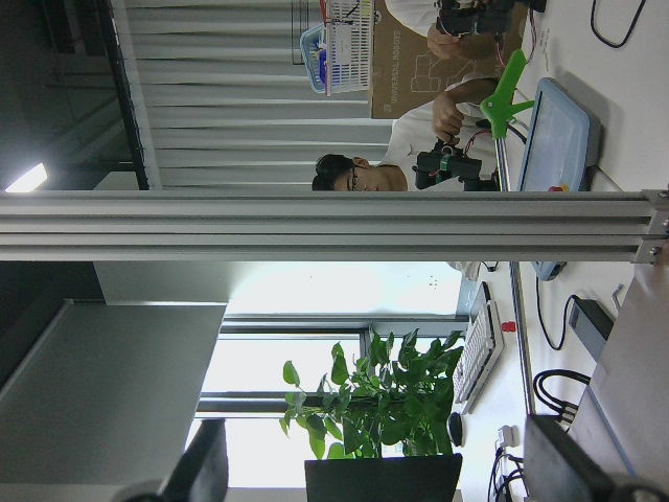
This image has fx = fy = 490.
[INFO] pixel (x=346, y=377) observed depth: 319.5 centimetres
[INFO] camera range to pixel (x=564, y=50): 82.3 centimetres
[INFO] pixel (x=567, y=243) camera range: 44.4 centimetres
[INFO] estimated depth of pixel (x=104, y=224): 43.5 centimetres
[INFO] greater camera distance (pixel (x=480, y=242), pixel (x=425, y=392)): Pixel (x=425, y=392)
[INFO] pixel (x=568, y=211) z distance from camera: 42.8 centimetres
